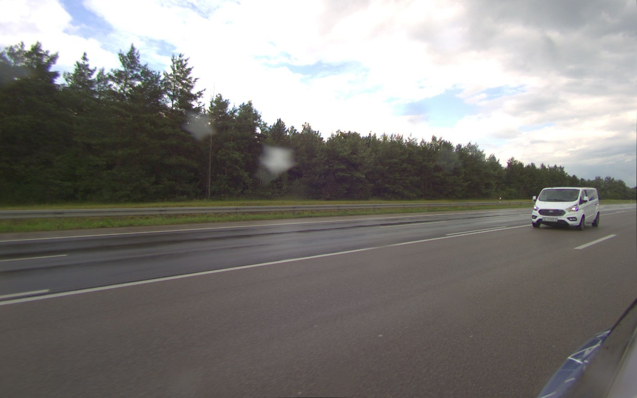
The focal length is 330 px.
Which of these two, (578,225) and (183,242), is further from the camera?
(578,225)

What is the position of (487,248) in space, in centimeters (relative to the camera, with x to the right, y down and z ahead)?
(487, 144, 926)

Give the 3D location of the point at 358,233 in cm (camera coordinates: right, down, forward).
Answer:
(168, 140, 1255)

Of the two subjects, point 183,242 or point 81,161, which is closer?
point 183,242

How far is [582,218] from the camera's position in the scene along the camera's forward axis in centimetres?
1487

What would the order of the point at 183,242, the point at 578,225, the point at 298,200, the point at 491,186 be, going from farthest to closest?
the point at 491,186 → the point at 298,200 → the point at 578,225 → the point at 183,242

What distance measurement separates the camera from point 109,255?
770 cm

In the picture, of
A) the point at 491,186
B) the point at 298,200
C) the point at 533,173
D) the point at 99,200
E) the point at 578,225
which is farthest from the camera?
the point at 533,173

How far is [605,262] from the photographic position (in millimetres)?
7380

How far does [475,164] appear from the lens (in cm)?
5494

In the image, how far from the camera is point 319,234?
11.9 meters

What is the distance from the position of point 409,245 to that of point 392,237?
71.1 inches

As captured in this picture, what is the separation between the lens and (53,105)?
83.9 ft

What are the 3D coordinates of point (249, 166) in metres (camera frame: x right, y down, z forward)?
(-6.18, -2.59, 31.53)

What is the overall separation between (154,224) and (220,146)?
1710 centimetres

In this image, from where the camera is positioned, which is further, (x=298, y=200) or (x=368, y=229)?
(x=298, y=200)

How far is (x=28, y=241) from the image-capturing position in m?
9.85

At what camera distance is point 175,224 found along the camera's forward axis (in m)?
15.9

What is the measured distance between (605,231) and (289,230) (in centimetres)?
1354

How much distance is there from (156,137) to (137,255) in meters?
18.9

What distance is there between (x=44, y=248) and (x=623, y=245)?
1635cm

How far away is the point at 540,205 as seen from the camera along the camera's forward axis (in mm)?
16075

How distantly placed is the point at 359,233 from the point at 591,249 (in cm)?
678
